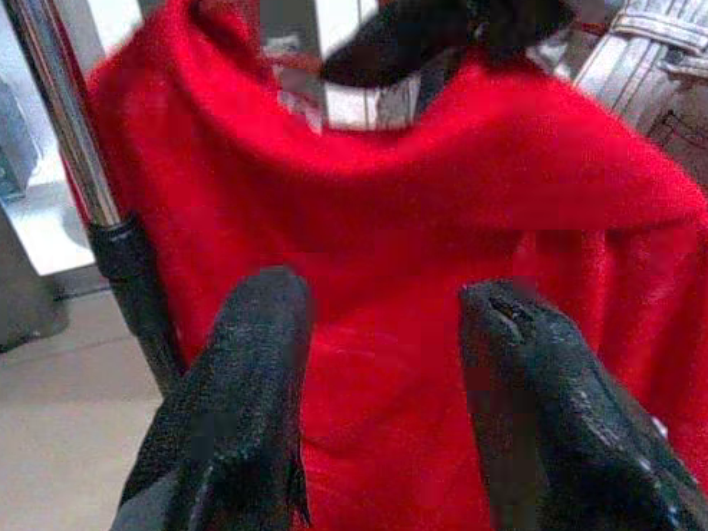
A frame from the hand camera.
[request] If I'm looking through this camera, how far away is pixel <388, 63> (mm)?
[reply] 248 millimeters
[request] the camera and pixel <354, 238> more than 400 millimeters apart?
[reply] No
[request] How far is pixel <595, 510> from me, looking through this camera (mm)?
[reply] 61 millimeters
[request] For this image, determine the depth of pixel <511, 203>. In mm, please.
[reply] 249 millimeters
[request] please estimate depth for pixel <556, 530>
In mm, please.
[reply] 65 millimeters
